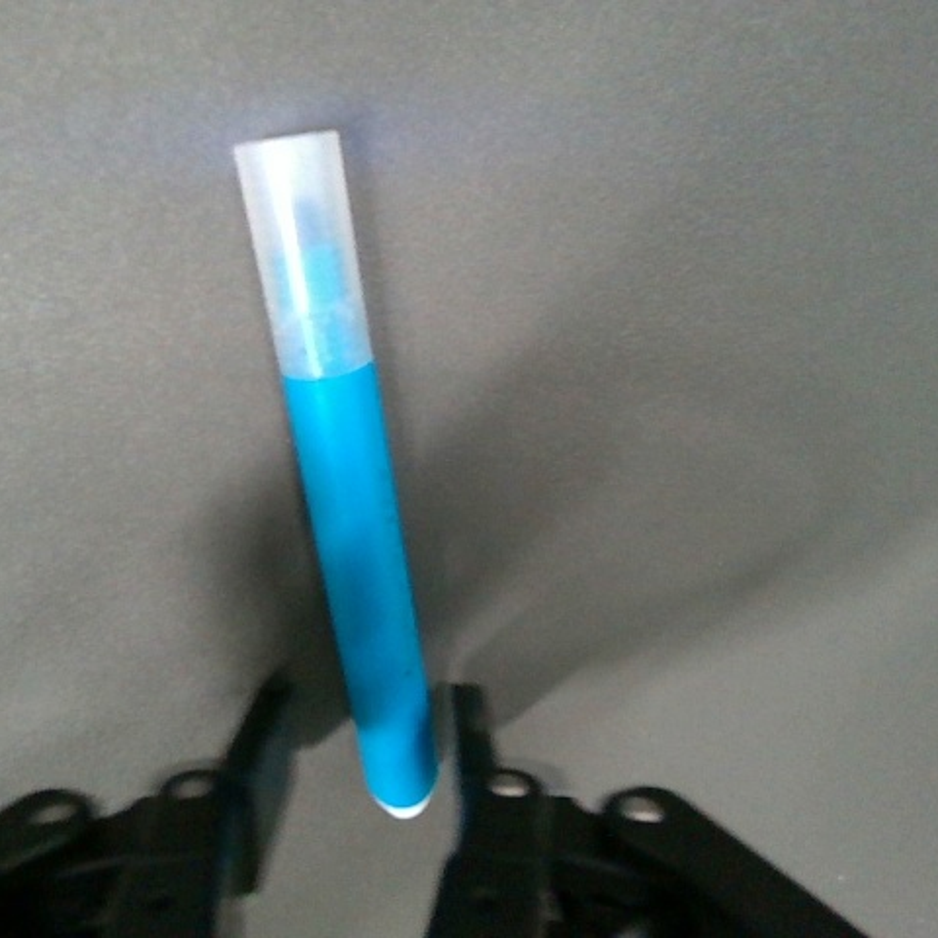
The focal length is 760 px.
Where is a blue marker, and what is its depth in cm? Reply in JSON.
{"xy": [292, 174], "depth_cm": 10.8}
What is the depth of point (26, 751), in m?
0.154
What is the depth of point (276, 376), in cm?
12.9
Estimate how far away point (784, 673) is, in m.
0.171
